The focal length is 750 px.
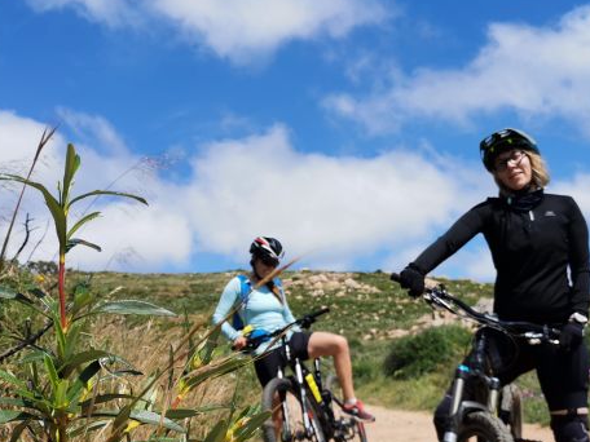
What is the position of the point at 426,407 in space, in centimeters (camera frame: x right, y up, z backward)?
(198, -283, -1112)

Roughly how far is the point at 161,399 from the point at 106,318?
5.03 metres

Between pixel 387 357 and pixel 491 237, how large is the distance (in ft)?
35.2

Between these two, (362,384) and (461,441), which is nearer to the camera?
(461,441)

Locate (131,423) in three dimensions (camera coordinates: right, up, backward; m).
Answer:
(-0.34, -0.42, -1.53)

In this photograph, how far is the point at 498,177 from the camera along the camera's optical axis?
427cm

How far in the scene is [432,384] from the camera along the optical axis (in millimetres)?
12230

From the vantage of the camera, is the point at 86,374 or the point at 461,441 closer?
the point at 86,374

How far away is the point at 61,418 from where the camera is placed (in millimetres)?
1357

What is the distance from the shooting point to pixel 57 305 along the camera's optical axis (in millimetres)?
1487

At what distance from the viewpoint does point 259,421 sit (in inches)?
55.4

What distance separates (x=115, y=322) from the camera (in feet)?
23.2

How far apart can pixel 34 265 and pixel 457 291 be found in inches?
1229

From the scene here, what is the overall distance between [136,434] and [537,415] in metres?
7.95

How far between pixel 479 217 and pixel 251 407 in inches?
111

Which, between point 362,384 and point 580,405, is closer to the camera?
point 580,405

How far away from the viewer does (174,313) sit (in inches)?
55.1

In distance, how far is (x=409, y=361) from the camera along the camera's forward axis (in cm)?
1375

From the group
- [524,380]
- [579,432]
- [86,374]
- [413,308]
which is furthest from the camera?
[413,308]

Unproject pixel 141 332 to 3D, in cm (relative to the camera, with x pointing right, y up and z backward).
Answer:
(-138, -102, -672)

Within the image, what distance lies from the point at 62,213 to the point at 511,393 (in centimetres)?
384

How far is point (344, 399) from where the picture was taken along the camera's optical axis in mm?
6283

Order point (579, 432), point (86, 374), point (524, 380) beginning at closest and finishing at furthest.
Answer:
point (86, 374) < point (579, 432) < point (524, 380)
